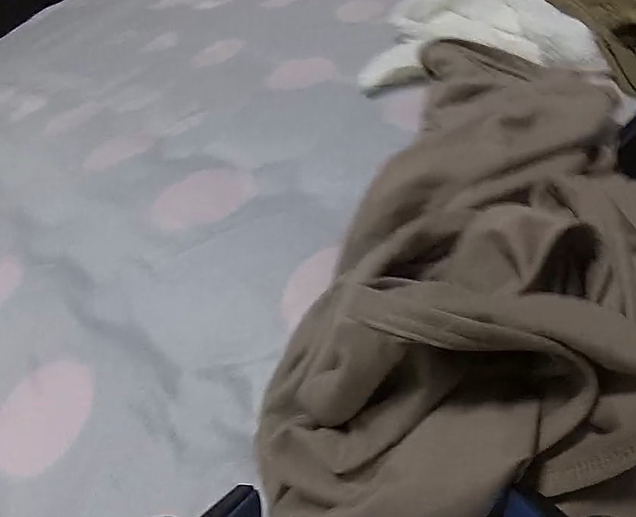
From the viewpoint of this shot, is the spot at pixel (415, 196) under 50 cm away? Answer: yep
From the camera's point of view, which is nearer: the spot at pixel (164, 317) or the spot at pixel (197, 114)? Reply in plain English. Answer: It's the spot at pixel (164, 317).
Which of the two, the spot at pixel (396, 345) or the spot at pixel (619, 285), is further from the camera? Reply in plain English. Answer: The spot at pixel (619, 285), I'd say.
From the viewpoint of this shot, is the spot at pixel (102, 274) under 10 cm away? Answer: nope
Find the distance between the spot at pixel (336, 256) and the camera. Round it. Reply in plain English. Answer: Maybe 31 cm.
